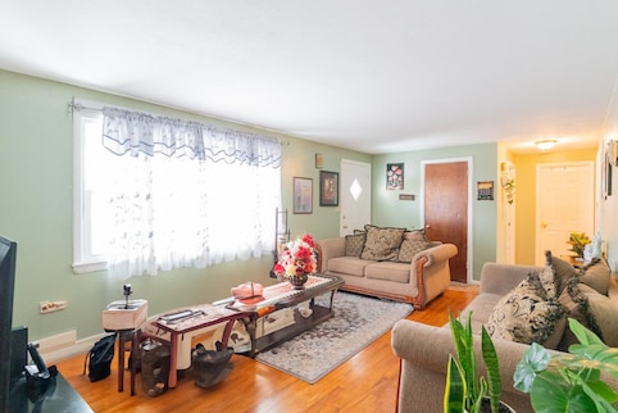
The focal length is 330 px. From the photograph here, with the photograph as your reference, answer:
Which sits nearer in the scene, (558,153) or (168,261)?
(168,261)

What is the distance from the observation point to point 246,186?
3951 millimetres

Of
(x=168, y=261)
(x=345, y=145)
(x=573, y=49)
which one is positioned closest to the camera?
(x=573, y=49)

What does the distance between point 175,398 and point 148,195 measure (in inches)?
68.8

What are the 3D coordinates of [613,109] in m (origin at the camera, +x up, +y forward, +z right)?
(0.83, 2.84, 2.60)

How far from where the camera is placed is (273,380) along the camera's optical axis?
7.61ft

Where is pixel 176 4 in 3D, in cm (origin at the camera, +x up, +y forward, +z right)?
(98, 160, -65)

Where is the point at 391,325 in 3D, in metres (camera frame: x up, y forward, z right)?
(-1.19, 3.34, 0.83)

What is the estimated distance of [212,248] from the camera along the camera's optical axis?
11.9 ft

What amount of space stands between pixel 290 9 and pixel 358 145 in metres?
3.91

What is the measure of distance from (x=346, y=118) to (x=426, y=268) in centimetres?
200

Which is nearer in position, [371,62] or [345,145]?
[371,62]

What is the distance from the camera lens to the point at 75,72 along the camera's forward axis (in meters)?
2.43

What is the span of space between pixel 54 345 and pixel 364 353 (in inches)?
96.3

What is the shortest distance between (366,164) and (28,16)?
5144 millimetres

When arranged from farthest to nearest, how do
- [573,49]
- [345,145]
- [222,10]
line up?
[345,145]
[573,49]
[222,10]

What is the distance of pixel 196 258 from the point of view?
3.46 m

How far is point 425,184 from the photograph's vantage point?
5.69m

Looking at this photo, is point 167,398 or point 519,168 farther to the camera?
point 519,168

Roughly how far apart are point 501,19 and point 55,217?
3318 millimetres

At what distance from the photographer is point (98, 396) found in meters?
2.12

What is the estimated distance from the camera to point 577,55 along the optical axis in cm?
216

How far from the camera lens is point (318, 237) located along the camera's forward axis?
5.22 meters
